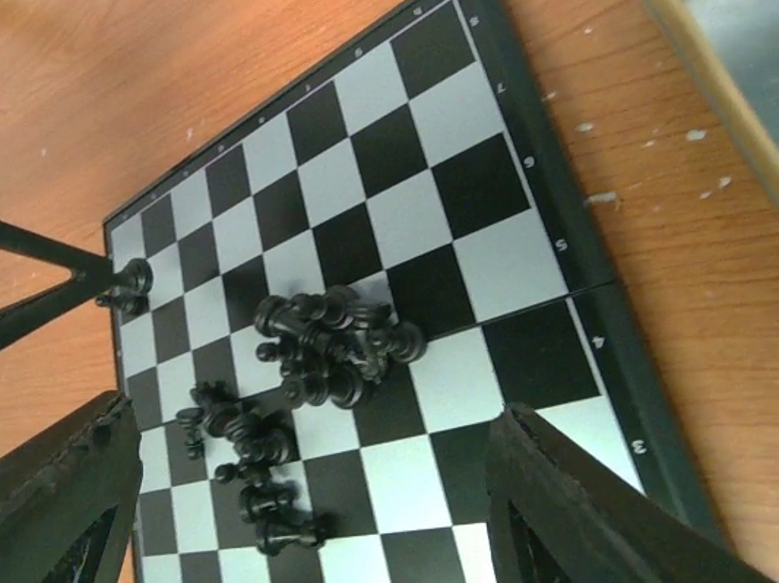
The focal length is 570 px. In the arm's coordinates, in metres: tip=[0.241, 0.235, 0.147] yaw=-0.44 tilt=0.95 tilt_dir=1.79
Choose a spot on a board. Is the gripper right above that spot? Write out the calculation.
Board: pixel (404, 174)
Spot straight below the gripper: (561, 388)
Offset right in the picture ≈ -0.054 m
Offset up in the picture ≈ 0.083 m
Picture right, in the arm's axes = (cos(yaw), sin(yaw)) = (cos(-0.44), sin(-0.44)) = (0.905, -0.426)
Picture up, in the arm's axes = (-sin(yaw), cos(yaw)) = (0.426, 0.905)
Move = offset right × picture right + offset up × picture up = -0.054 × (0.905, -0.426) + 0.083 × (0.426, 0.905) = (-0.014, 0.098) m
Target = tip + move = (0.241, 0.235) + (-0.014, 0.098) = (0.227, 0.333) m
Distance to move = √((-0.014)² + 0.098²) = 0.099 m
Lined up (within 0.02 m)? 0.099 ≥ 0.02, so no
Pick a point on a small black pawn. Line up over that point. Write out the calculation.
Small black pawn: pixel (276, 532)
Spot straight below the gripper: (561, 388)
Offset right in the picture ≈ -0.112 m
Offset up in the picture ≈ -0.060 m
Picture right, in the arm's axes = (cos(yaw), sin(yaw)) = (cos(-0.44), sin(-0.44)) = (0.905, -0.426)
Picture up, in the arm's axes = (-sin(yaw), cos(yaw)) = (0.426, 0.905)
Move = offset right × picture right + offset up × picture up = -0.112 × (0.905, -0.426) + (-0.060) × (0.426, 0.905) = (-0.127, -0.007) m
Target = tip + move = (0.241, 0.235) + (-0.127, -0.007) = (0.114, 0.228) m
Distance to move = √((-0.127)² + (-0.007)²) = 0.127 m
Lined up to begin with (within 0.02 m)? 0.127 ≥ 0.02, so no
